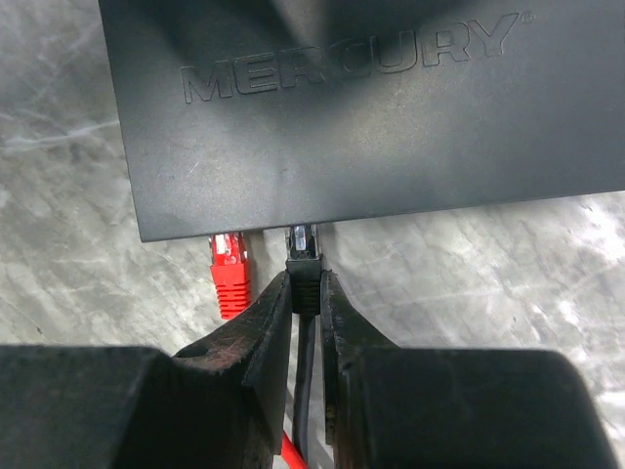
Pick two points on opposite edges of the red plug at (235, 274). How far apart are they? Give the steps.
Actual size ≈ 1.4 cm
Opposite edges: (213, 279), (249, 272)
Size in the image = √((249 - 213)² + (279 - 272)²) = 37 px
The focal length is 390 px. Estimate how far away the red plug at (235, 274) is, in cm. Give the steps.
Distance = focal length · actual size / size in the image = 390 · 1.4 / 37 = 14.8 cm
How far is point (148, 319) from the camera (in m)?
0.17
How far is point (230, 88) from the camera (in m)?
0.12
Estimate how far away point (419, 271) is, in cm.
15.1
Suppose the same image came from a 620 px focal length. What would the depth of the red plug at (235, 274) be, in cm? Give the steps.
Distance = focal length · actual size / size in the image = 620 · 1.4 / 37 = 23.5 cm
